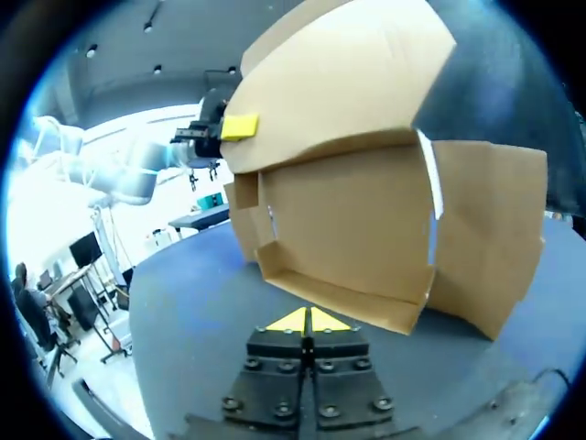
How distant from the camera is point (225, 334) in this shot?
0.160 metres

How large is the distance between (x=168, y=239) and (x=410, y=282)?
2853 mm

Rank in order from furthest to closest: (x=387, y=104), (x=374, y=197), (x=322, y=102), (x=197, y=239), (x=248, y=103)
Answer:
(x=197, y=239), (x=248, y=103), (x=374, y=197), (x=322, y=102), (x=387, y=104)

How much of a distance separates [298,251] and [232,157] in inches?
5.49

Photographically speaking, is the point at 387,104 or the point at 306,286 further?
the point at 306,286

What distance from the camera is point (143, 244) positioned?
1933 mm

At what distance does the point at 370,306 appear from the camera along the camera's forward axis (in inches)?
6.56

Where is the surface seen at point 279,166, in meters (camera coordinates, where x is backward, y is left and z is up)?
(-0.172, 0.025, 0.065)

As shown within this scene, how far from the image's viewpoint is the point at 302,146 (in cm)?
12.2

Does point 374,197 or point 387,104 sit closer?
point 387,104

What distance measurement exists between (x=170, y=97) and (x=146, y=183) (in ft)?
9.387

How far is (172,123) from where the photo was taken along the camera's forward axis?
224.8 centimetres

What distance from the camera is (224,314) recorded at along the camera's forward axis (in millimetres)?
191

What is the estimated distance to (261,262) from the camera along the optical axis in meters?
0.247

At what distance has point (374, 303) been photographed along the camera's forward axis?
169 millimetres

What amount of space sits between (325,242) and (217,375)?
0.164m

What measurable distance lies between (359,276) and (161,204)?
310.1 cm

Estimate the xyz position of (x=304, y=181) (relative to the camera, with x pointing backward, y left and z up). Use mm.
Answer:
(-182, 2, 52)

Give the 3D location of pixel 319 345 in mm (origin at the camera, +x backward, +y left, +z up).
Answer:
(-69, -5, -45)

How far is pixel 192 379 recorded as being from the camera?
0.104 meters

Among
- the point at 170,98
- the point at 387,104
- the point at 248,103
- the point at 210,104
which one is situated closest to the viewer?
the point at 387,104

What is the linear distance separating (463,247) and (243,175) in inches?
9.18

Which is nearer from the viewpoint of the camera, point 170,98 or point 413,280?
point 413,280
